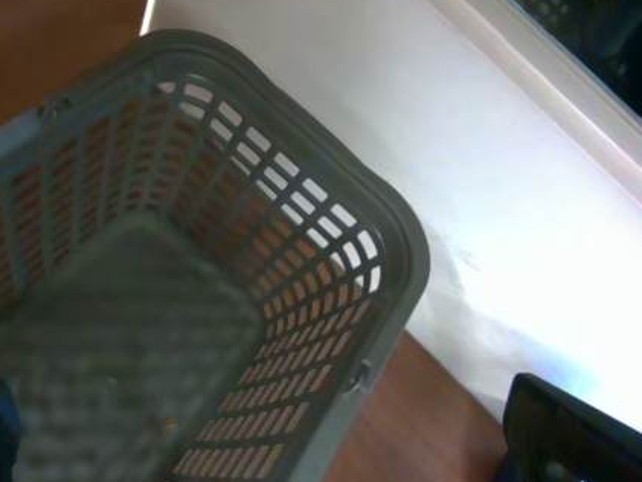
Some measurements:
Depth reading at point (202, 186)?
~0.526 m.
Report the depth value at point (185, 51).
~0.401 m.
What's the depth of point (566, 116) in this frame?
~0.459 m.
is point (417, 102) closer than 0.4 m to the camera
No.
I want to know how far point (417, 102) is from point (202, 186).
~0.244 m.
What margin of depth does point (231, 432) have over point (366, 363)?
~0.083 m.
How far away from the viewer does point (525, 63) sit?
~0.449 m.
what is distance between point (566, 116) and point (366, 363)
~0.289 m.
